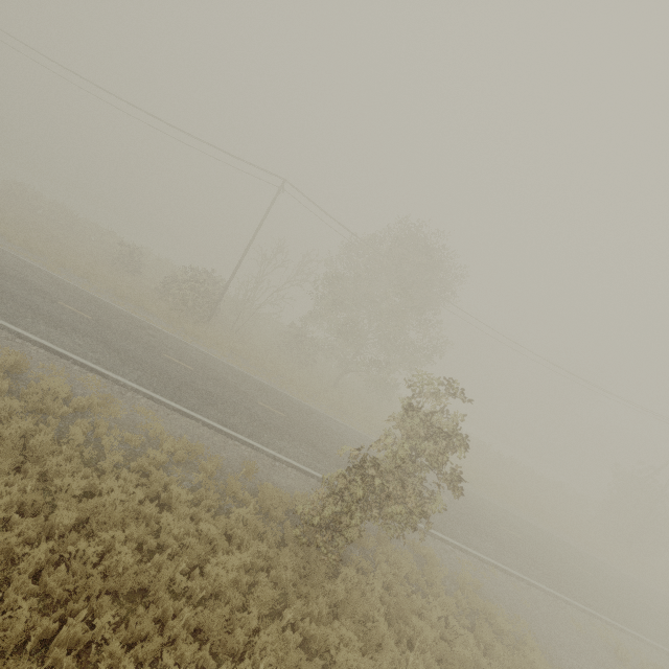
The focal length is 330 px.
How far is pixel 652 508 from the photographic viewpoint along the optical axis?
28547 millimetres

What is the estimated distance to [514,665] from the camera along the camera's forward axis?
916cm

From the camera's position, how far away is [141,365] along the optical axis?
13836 millimetres

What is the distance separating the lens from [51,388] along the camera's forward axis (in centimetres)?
940

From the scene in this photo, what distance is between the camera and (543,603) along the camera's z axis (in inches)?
546

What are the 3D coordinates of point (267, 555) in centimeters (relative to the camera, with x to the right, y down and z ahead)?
(-174, 571, 864)

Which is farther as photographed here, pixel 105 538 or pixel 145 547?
pixel 145 547

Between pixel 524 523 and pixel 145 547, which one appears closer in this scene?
pixel 145 547

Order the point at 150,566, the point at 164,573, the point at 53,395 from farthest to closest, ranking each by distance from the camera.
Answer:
the point at 53,395, the point at 150,566, the point at 164,573

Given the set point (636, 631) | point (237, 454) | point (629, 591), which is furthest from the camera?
point (629, 591)

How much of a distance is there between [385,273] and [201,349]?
43.8 feet

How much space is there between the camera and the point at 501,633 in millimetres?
10820

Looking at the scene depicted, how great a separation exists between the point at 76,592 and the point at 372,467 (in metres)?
6.52

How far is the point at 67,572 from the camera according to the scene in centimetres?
583

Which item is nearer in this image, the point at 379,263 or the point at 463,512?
the point at 463,512

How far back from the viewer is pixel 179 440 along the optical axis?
11.0 m

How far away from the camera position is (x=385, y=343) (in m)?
28.9

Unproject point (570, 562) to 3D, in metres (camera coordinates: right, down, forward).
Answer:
(13.43, 13.02, 19.06)
